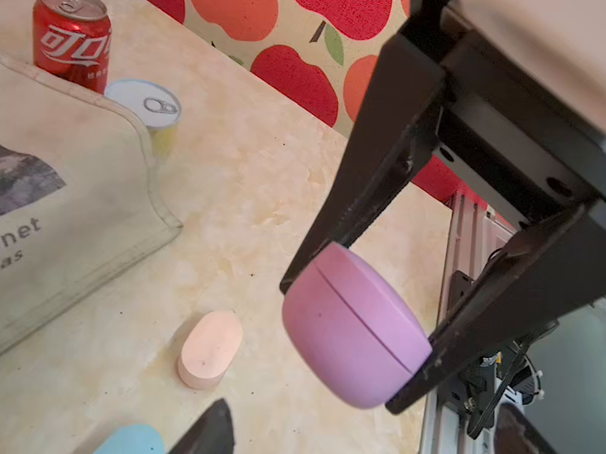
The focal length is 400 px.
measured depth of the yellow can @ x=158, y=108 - 44 centimetres
